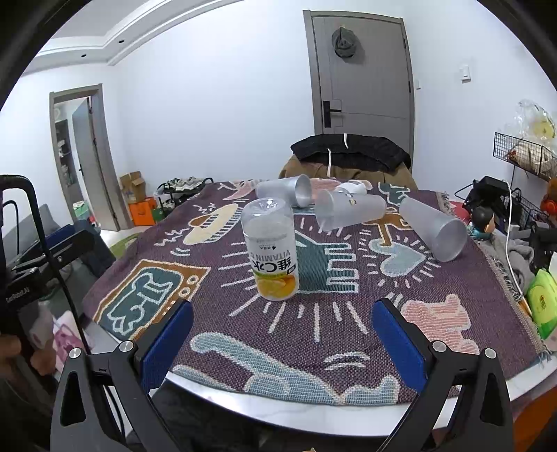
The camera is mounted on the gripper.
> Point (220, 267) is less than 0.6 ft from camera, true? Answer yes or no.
No
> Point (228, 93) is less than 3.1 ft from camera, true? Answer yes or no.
No
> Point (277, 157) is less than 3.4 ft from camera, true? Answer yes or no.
No
